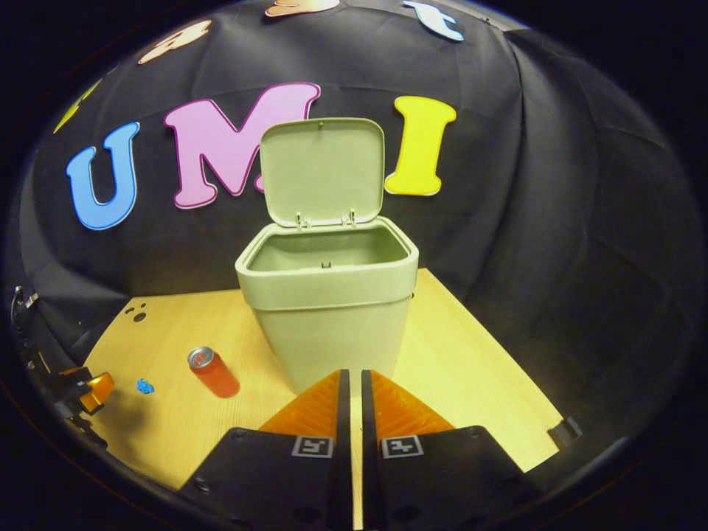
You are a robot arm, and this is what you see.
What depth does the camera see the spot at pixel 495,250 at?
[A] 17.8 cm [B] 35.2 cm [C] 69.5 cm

C

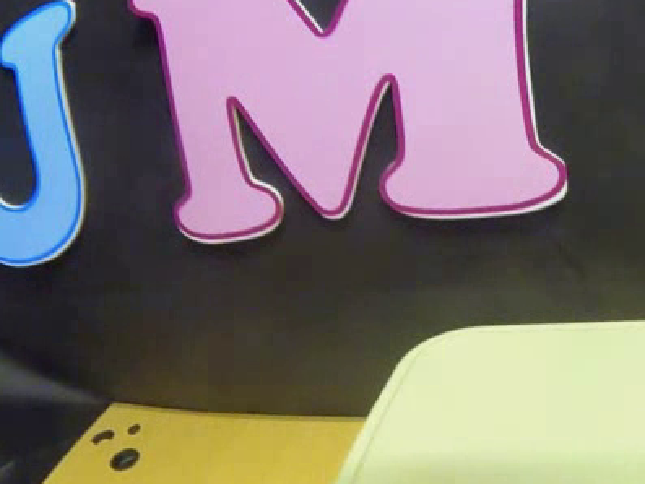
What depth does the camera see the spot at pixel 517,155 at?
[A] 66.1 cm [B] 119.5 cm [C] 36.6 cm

C

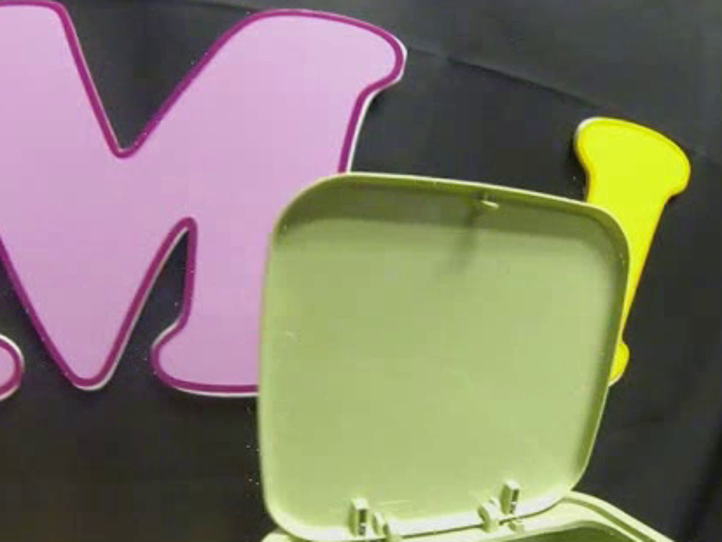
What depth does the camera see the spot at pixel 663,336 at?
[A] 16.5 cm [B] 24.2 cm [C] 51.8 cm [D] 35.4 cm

C

